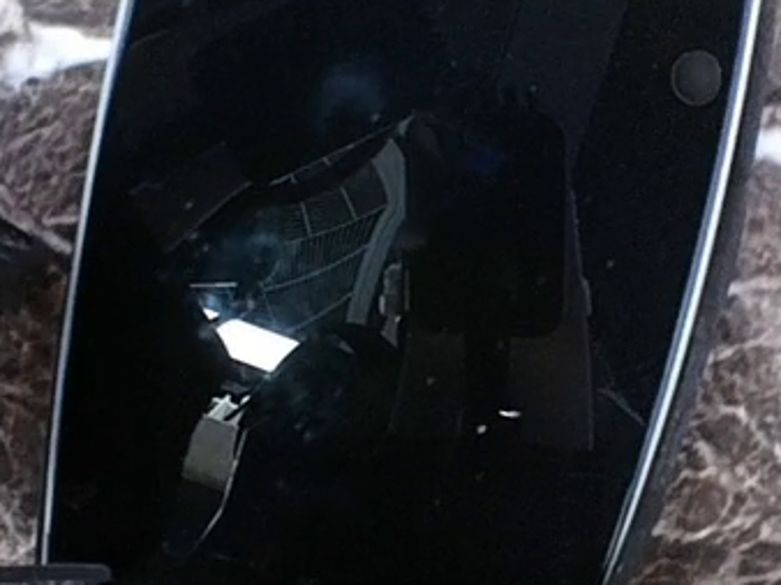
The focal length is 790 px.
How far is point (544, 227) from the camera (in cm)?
8.7
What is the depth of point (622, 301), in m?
0.087
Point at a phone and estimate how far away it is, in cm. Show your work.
Pixel: (426, 132)
Edges: (86, 219), (708, 328)
Size in the image = √((708 - 86)² + (328 - 219)²) = 631 px
True size ≈ 7.7 cm
Depth = focal length × true size / size in the image = 790 × 7.7 / 631 = 9.6 cm
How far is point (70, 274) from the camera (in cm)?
9.8
